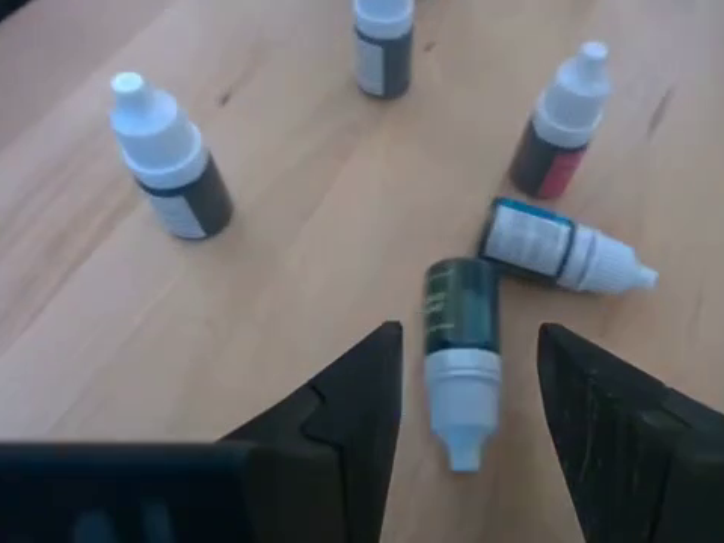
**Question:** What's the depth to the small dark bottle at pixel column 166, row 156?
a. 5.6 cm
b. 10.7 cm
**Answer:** b. 10.7 cm

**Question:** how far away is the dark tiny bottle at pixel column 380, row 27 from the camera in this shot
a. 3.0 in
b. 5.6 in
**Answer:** b. 5.6 in

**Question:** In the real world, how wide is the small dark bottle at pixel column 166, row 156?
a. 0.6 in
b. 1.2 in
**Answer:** a. 0.6 in

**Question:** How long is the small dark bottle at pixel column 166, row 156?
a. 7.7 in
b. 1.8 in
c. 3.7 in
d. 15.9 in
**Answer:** b. 1.8 in

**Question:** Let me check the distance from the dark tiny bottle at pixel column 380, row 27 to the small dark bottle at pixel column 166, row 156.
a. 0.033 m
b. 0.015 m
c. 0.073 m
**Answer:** c. 0.073 m

